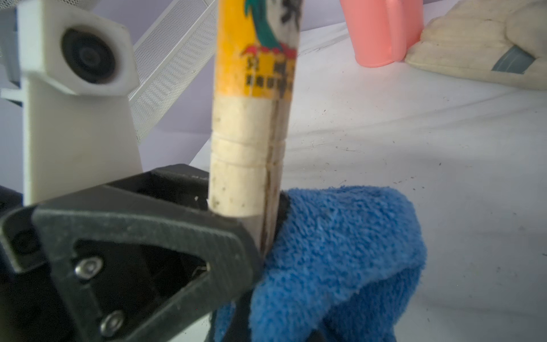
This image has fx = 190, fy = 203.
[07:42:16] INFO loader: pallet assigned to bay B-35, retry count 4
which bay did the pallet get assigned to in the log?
the pallet was assigned to bay B-35.
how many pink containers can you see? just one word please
one
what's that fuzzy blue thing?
it looks like a soft blue cloth or towel.
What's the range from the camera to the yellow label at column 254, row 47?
4.6 centimeters
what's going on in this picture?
a black gripper is holding a pale stick-like object with a printed wrapper next to a fuzzy blue cloth, over a white surface with a pink container and a beige item at the back.
